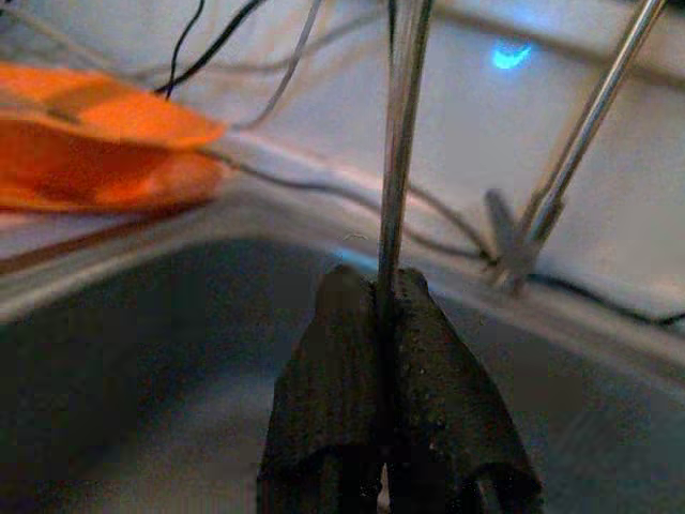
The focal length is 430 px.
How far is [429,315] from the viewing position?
75mm

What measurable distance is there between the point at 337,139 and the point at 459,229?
15.2 cm

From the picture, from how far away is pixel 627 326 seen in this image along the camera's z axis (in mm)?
383

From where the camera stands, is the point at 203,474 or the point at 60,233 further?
the point at 203,474

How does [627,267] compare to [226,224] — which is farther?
[627,267]

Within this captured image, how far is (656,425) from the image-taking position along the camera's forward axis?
1.054 ft

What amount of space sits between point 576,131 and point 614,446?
247mm

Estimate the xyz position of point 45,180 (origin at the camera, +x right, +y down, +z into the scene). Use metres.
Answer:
(-0.185, -0.045, 0.267)

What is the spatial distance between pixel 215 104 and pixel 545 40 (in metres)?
0.318

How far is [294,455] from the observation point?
5.7 cm

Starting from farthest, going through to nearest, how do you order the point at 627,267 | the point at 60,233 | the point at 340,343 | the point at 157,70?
the point at 157,70 → the point at 627,267 → the point at 60,233 → the point at 340,343

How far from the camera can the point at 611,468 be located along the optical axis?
0.338 meters

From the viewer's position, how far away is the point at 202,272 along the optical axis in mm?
321

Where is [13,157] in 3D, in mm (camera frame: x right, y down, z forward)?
(-192, -55, 250)

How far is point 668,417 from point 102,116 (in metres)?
0.514

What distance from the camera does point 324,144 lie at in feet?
1.464

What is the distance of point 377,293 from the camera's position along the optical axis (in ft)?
0.269

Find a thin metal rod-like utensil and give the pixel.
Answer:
(401, 138)
